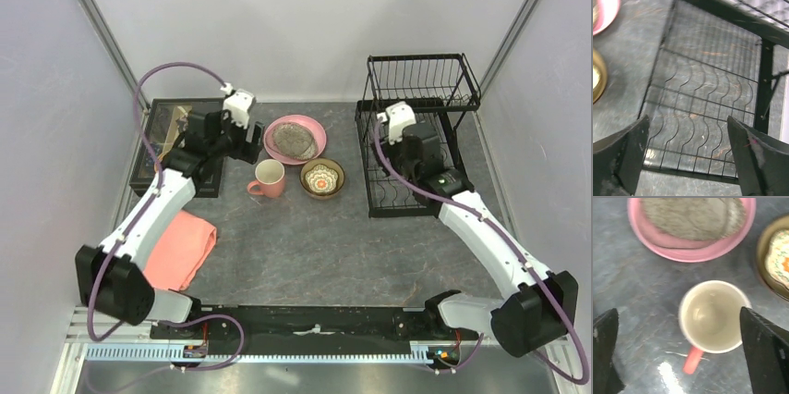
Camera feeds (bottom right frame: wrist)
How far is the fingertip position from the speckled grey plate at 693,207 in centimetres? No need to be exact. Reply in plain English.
29 cm in a straight line.
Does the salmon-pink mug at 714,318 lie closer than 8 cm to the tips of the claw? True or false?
False.
